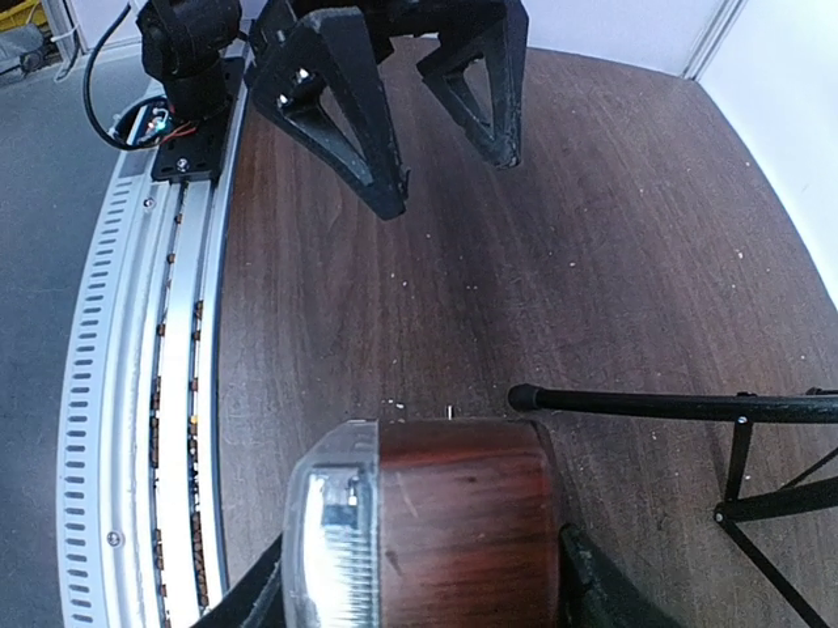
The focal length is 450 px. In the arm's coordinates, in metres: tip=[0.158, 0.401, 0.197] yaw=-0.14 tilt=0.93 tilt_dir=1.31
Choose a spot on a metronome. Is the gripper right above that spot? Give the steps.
Metronome: pixel (439, 525)
Going straight down, the gripper lands at: (432, 548)
Offset right in the image: about -0.004 m
Offset up in the image: about 0.005 m
Image right, in the arm's axes = (cos(yaw), sin(yaw)) = (cos(-0.14), sin(-0.14)) = (0.990, -0.140)
Image up, in the arm's axes = (-sin(yaw), cos(yaw)) = (0.140, 0.990)
Move = offset right * image right + offset up * image up = -0.004 * (0.990, -0.140) + 0.005 * (0.140, 0.990) = (-0.003, 0.006) m
New position = tip + move = (0.158, 0.401) + (-0.003, 0.006) = (0.155, 0.407) m
Distance to move = sqrt((-0.003)^2 + 0.006^2) = 0.007 m
Lined up (within 0.02 m)? 0.007 < 0.02, so yes
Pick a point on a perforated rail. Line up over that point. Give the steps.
Perforated rail: pixel (132, 394)
Going straight down, the gripper lands at: (432, 548)
Offset right in the image: about -0.185 m
Offset up in the image: about 0.083 m
Image right, in the arm's axes = (cos(yaw), sin(yaw)) = (cos(-0.14), sin(-0.14)) = (0.990, -0.140)
Image up, in the arm's axes = (-sin(yaw), cos(yaw)) = (0.140, 0.990)
Move = offset right * image right + offset up * image up = -0.185 * (0.990, -0.140) + 0.083 * (0.140, 0.990) = (-0.172, 0.108) m
New position = tip + move = (0.158, 0.401) + (-0.172, 0.108) = (-0.014, 0.509) m
Distance to move = sqrt((-0.172)^2 + 0.108^2) = 0.203 m
Lined up before moving (within 0.02 m)? 0.203 >= 0.02, so no
